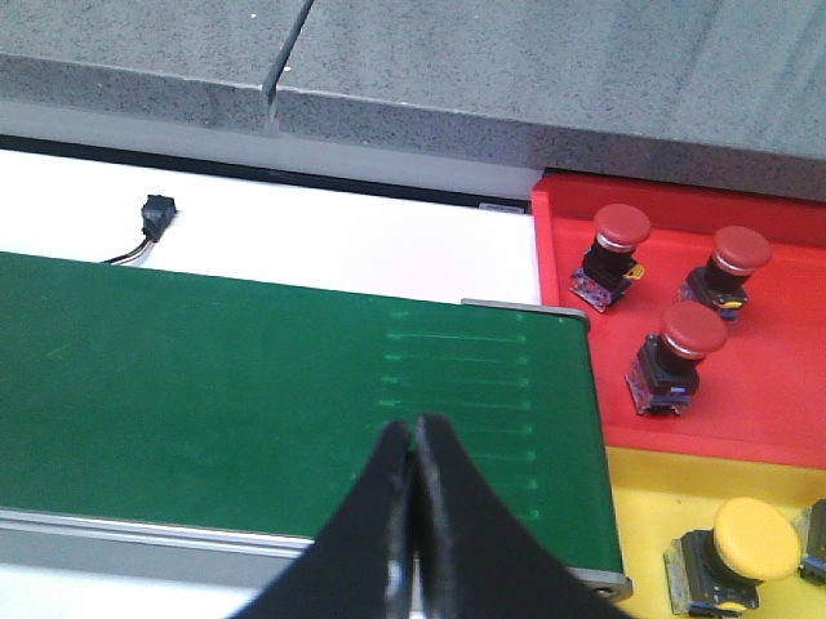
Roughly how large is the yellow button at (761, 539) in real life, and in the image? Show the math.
True size ~ 3.7 cm
Opposite edges: (714, 539), (796, 539)
Size in the image = 796 - 714 = 82 px
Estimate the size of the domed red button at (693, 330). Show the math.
True size ~ 3.4 cm
Opposite edges: (671, 307), (713, 350)
Size in the image = sqrt((713 - 671)**2 + (350 - 307)**2) = 60 px
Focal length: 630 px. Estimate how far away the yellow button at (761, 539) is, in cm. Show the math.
Depth = focal length * true size / size in the image = 630 * 3.7 / 82 = 28.4 cm
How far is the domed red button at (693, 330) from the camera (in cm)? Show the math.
Depth = focal length * true size / size in the image = 630 * 3.4 / 60 = 35.7 cm
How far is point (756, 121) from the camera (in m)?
0.50
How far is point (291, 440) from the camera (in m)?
0.31
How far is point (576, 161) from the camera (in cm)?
49.7
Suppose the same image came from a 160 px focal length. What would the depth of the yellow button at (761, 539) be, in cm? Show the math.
Depth = focal length * true size / size in the image = 160 * 3.7 / 82 = 7.2 cm
